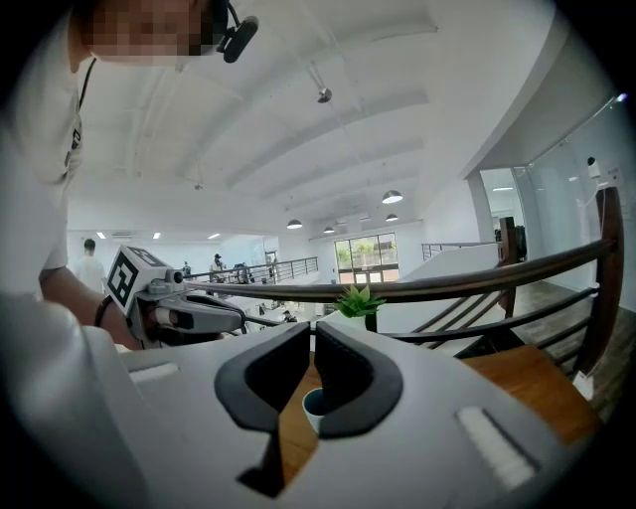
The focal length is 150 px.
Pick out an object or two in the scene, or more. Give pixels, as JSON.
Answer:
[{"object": "cup", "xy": [312, 404]}]

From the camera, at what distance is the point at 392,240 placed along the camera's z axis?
6.172m

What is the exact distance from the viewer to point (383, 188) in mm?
5323

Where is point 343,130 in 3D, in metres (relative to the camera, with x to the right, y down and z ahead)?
(0.656, -2.712, 2.854)

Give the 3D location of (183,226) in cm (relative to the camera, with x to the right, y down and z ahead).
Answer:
(-402.7, -73.9, 373.2)

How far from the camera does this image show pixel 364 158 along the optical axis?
12.579 ft

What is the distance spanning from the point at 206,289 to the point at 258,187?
4.566 metres

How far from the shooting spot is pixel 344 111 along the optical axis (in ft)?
7.690

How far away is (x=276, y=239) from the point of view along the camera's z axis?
5.954m

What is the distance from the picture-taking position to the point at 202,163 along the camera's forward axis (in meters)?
2.951

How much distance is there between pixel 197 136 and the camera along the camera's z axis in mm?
2134

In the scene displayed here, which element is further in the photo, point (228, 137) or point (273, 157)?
point (273, 157)

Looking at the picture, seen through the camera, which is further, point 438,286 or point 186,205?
point 186,205

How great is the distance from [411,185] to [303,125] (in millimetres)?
4679

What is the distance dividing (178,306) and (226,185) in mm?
5529

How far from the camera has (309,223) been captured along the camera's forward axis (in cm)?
690.7

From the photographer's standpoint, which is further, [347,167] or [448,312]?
[347,167]

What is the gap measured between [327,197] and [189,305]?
5963mm
